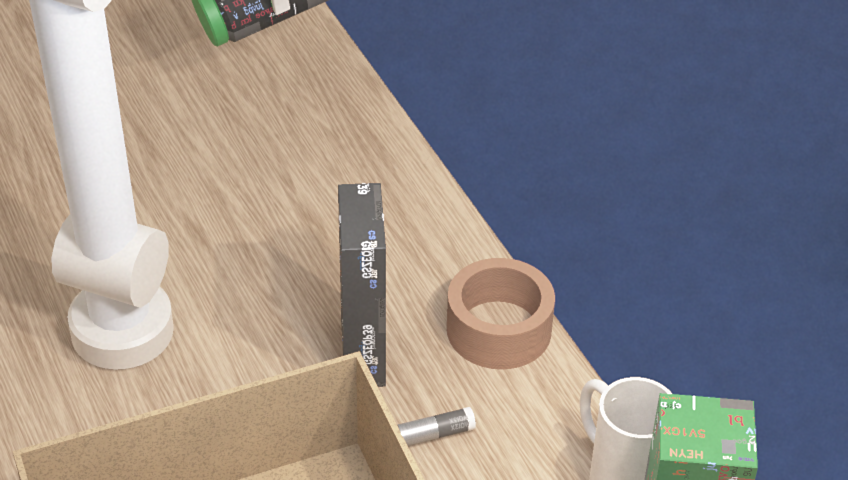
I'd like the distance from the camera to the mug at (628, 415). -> Roughly 5 feet.
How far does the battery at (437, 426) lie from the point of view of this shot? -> Roughly 5 feet.
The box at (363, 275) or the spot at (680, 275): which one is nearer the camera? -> The box at (363, 275).
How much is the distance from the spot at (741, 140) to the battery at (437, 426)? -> Roughly 5 feet.
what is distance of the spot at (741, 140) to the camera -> Roughly 10 feet.
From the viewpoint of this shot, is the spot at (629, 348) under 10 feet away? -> Yep.
